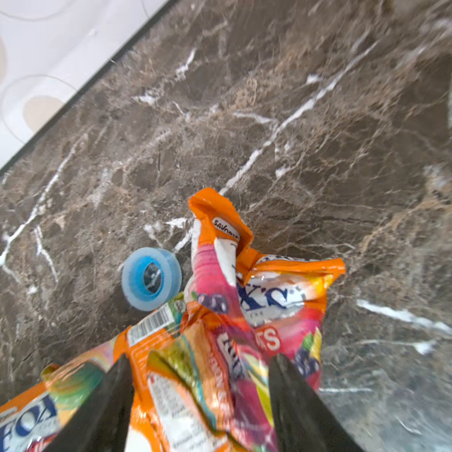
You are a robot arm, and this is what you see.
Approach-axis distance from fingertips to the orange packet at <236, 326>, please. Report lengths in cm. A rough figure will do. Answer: 3 centimetres
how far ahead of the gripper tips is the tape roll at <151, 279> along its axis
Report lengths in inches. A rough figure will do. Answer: 5 inches
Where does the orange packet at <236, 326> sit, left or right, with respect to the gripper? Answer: Right
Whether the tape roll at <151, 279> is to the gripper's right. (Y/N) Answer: N
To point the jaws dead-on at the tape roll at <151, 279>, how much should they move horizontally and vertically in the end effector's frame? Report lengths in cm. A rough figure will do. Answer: 4 centimetres to the left, then 5 centimetres down
